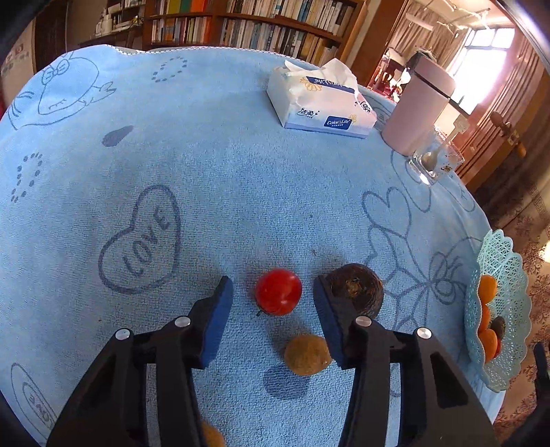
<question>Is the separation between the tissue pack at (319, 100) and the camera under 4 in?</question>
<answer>No.</answer>
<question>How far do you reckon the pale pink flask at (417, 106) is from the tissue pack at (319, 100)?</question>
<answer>My estimate is 5.9 in.</answer>
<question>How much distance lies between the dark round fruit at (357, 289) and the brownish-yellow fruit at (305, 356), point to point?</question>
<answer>About 2.0 in, straight-line.</answer>
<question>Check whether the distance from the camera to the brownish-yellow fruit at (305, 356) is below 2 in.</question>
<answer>No.</answer>
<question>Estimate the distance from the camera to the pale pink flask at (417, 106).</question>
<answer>I'd estimate 8.0 in.</answer>
